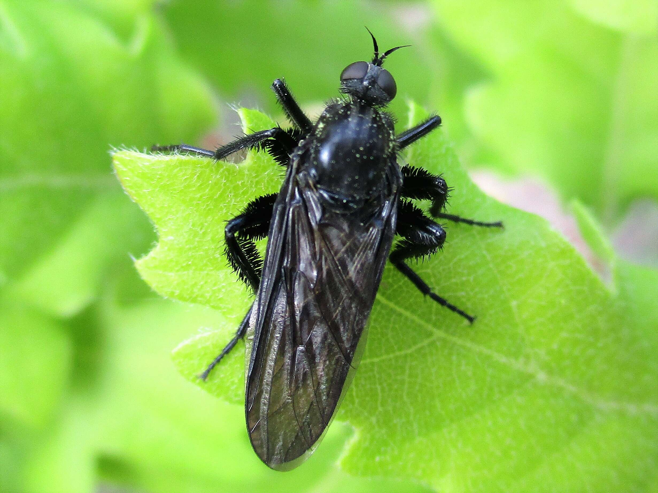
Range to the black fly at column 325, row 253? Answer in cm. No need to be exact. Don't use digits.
three centimetres
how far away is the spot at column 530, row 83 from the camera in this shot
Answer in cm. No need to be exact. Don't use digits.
four centimetres
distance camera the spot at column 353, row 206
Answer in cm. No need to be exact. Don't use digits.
three centimetres
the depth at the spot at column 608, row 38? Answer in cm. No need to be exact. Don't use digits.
three centimetres
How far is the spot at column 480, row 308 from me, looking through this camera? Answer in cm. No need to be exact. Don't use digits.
three centimetres
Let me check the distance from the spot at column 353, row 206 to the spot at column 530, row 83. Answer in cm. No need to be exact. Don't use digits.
one centimetre
